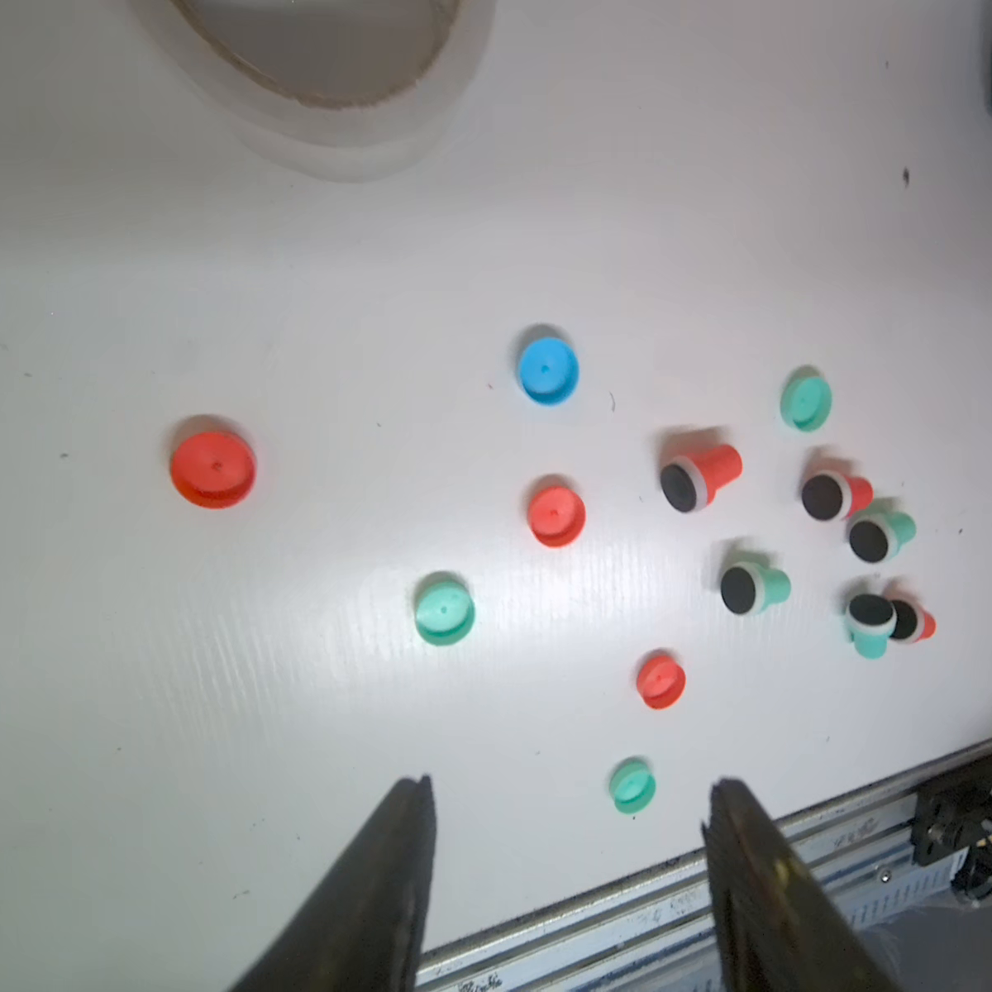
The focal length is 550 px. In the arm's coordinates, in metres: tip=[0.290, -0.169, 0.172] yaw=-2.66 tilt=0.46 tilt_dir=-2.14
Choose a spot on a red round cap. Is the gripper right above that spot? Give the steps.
Red round cap: at (213, 460)
Where the gripper would land: (427, 532)
Gap right in the picture: about -0.073 m
Gap up in the picture: about 0.035 m
Picture right, in the arm's axes = (cos(yaw), sin(yaw)) = (cos(-2.66), sin(-2.66)) = (-0.886, -0.463)
Picture up, in the arm's axes = (-sin(yaw), cos(yaw)) = (0.463, -0.886)
Move = gap right * picture right + gap up * picture up = -0.073 * (-0.886, -0.463) + 0.035 * (0.463, -0.886) = (0.081, 0.003) m
Goal = tip + move = (0.290, -0.169) + (0.081, 0.003) = (0.371, -0.166) m
Length of the move = sqrt(0.081^2 + 0.003^2) = 0.081 m
Lined up (within 0.02 m)? 0.081 >= 0.02, so no
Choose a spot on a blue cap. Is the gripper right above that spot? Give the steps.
Blue cap: at (550, 366)
Where the gripper would land: (427, 532)
Gap right in the picture: about 0.054 m
Gap up in the picture: about 0.064 m
Picture right, in the arm's axes = (cos(yaw), sin(yaw)) = (cos(-2.66), sin(-2.66)) = (-0.886, -0.463)
Picture up, in the arm's axes = (-sin(yaw), cos(yaw)) = (0.463, -0.886)
Move = gap right * picture right + gap up * picture up = 0.054 * (-0.886, -0.463) + 0.064 * (0.463, -0.886) = (-0.018, -0.082) m
Goal = tip + move = (0.290, -0.169) + (-0.018, -0.082) = (0.272, -0.251) m
Length of the move = sqrt((-0.018)^2 + (-0.082)^2) = 0.084 m
Lined up (within 0.02 m)? 0.084 >= 0.02, so no
